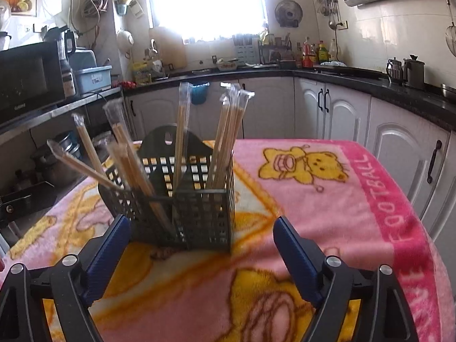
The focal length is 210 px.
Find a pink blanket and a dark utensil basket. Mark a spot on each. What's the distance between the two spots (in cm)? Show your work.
Pink blanket: pixel (209, 316), depth ≈ 18.3 cm
Dark utensil basket: pixel (204, 214), depth ≈ 23.9 cm
Gap across the image ≈ 10.9 cm
Depth gap = 23.9 - 18.3 = 5.6 cm
Straight-line distance = √(gap across the image² + depth gap²) = √(10.9² + 5.6²) = 12.3 cm
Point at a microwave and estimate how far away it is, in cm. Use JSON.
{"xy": [35, 83], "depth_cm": 52.0}
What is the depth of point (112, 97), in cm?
137.8
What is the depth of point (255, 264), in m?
0.238
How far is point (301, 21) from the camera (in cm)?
147.5
